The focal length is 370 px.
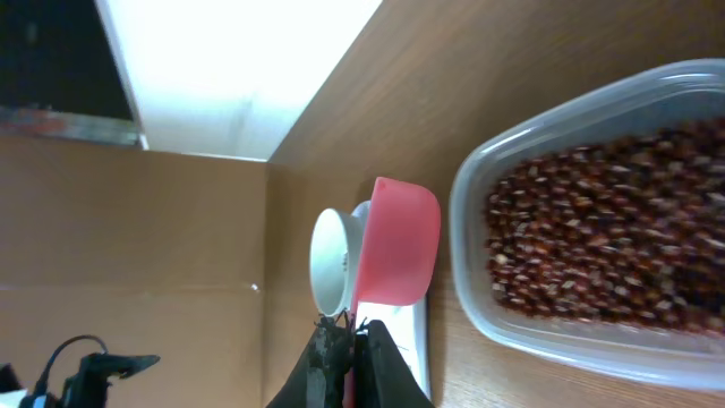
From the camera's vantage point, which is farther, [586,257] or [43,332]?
[43,332]

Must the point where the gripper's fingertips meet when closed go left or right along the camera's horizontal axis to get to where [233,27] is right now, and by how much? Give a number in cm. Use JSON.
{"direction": "left", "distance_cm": 20.2}

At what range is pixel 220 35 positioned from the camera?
0.61 m

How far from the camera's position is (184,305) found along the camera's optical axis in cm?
107.6

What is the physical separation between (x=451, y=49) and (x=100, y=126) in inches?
43.93

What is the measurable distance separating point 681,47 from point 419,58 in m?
0.27

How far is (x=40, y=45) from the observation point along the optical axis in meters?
1.05

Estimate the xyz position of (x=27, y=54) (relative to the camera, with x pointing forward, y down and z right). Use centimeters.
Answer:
(103.4, -42.1, -93.9)

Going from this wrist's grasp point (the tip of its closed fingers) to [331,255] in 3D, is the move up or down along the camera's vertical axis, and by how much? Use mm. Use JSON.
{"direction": "down", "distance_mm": 31}

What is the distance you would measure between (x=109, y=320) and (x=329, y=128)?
0.84 meters

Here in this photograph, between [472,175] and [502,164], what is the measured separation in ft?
0.06

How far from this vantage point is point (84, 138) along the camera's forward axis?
1.06 m

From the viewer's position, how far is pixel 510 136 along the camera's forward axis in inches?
7.85

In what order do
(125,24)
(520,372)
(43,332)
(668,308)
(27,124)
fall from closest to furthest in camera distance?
(668,308) → (520,372) → (125,24) → (43,332) → (27,124)

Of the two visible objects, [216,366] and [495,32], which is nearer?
[495,32]

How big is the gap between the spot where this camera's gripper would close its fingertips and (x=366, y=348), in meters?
0.02

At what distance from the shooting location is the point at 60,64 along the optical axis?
3.481ft

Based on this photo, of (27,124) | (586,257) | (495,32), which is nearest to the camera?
(586,257)

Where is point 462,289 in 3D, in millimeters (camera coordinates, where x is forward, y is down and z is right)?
(226, 53, 64)

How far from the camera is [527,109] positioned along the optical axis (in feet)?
0.93

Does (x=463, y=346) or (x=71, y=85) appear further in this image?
(x=71, y=85)

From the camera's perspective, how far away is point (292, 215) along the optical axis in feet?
2.95

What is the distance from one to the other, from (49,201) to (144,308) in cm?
39.1

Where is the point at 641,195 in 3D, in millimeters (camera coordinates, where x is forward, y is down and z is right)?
(168, -4, 131)

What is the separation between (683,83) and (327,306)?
0.37 metres

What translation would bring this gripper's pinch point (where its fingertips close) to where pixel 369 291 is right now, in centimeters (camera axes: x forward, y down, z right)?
(2.5, -0.6, 0.4)

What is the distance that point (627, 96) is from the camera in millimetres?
147
